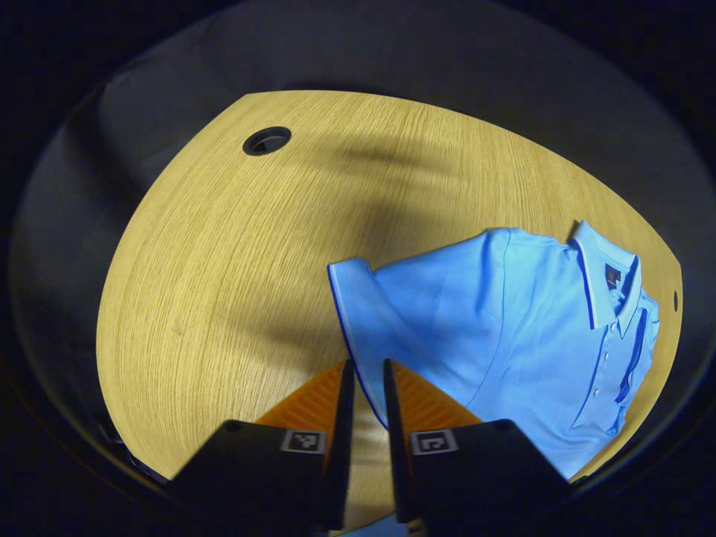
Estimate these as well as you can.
Prompt: Between the spot at pixel 417,412 and the spot at pixel 187,397, which is nearer the lens?
Response: The spot at pixel 417,412, by the look of it.

Prompt: What distance is there between the spot at pixel 312,250 and the spot at pixel 417,412? Measure in centimeters.
Response: Somewhere around 13.8 cm.

Prompt: What's the spatial distance between the spot at pixel 362,122 and the spot at pixel 514,383? Measure in centimeters.
Response: My estimate is 32.0 cm.

Prompt: Quick one: depth of the spot at pixel 362,122? Measure in centimeters.
Response: I'd estimate 21.6 cm.

Prompt: How far is the spot at pixel 441,192 from the spot at pixel 394,125? Measure in centimeters.
Response: About 11.1 cm, straight-line.

Prompt: Which object has the greater depth, the spot at pixel 394,125 or the spot at pixel 312,250?
Response: The spot at pixel 394,125 is further.

